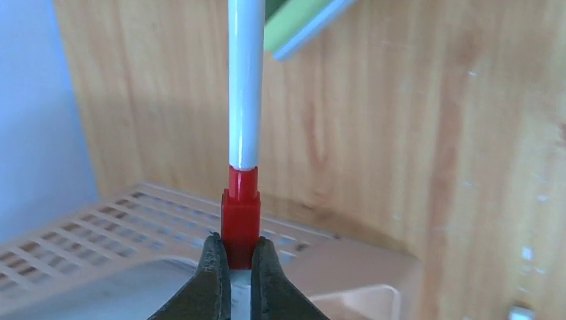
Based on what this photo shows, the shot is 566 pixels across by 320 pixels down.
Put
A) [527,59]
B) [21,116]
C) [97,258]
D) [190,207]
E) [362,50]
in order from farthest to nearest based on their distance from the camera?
[21,116] → [190,207] → [97,258] → [362,50] → [527,59]

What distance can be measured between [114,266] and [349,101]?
222mm

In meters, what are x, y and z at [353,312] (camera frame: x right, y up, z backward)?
(0.060, -0.132, -0.370)

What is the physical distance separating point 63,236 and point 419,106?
320 mm

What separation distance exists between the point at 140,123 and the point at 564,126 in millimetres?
373

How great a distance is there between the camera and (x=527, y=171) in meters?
0.260

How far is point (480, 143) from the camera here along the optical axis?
0.270 metres

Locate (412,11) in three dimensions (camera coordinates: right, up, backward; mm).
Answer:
(76, 87, -269)

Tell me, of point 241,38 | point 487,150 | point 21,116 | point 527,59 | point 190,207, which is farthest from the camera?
point 21,116

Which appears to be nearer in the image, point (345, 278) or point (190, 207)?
point (345, 278)

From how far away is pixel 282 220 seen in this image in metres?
0.382

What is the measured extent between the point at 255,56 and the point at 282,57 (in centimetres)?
13.8

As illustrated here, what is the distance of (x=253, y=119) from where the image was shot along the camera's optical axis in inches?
4.79

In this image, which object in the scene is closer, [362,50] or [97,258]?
[362,50]

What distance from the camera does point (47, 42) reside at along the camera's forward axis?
1.600 feet

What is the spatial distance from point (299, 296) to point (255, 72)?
0.194ft

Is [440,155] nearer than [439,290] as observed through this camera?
Yes

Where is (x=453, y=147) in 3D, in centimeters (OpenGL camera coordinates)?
(10.6, 0.7, -28.0)

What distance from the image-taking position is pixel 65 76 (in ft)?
1.675

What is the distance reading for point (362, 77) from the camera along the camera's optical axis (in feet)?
0.984

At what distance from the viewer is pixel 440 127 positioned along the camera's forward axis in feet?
0.921

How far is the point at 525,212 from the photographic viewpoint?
268 mm

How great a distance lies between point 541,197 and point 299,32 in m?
0.168
